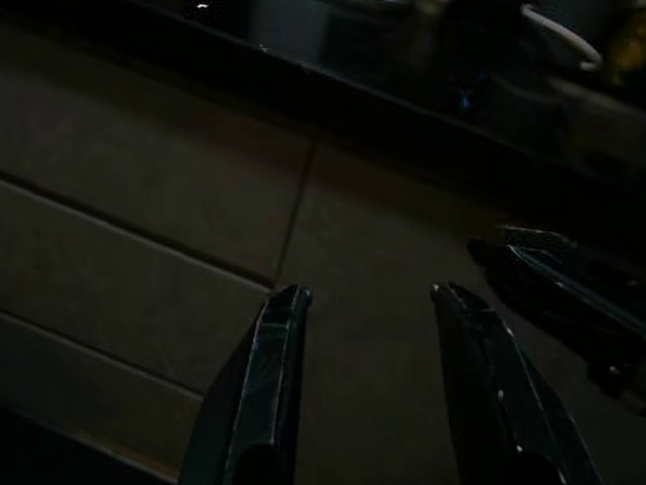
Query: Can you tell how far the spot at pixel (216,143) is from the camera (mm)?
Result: 429 millimetres
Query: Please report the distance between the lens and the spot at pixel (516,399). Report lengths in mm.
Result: 72 millimetres
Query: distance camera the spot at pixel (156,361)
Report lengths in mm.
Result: 617 millimetres
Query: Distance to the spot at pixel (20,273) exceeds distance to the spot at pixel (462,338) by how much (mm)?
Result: 508 millimetres
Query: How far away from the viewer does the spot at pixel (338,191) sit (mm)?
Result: 424 millimetres
